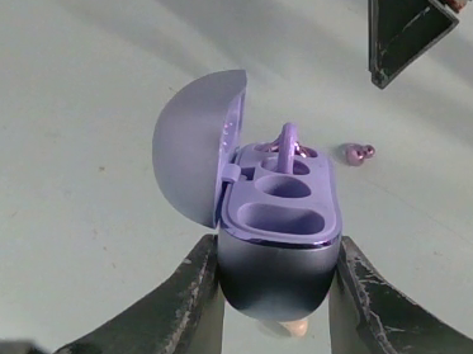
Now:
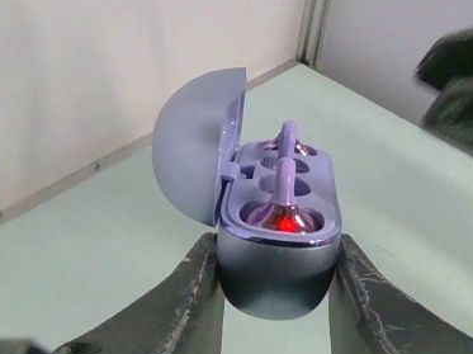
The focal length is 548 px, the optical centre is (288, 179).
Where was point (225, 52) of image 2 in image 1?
out of view
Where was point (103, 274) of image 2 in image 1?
[70, 35]
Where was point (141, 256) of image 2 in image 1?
[109, 18]
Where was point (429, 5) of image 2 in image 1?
out of view
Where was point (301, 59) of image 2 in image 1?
out of view
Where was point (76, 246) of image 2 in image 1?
[35, 7]
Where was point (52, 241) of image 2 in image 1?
[7, 2]
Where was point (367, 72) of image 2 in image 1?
out of view
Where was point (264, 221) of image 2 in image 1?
moved
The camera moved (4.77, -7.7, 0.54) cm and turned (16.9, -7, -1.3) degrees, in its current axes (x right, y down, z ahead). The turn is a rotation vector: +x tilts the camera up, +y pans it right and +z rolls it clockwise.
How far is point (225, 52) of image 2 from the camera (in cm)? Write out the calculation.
Same point in image 1: out of view, so can't triangulate
Depth ≈ 77.2 cm
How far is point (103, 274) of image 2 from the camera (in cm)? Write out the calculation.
Same point in image 1: (70, 35)
Lens distortion: small
With the camera's turn undone = (70, 35) rotated by (-16.9, 7, 1.3) degrees = (152, 198)
Parallax in y = 198 − 274 = -76 px
Pixels from centre = 198 − 179 = 19 px
Depth = (focal length × move down − pixels from centre × move ahead) ÷ parallax = (548 × (-7.7) − 19 × 0.54) ÷ (-76) = (-4219.6 − 10.26) ÷ (-76) = -4229.86 ÷ (-76) = 55.7 cm
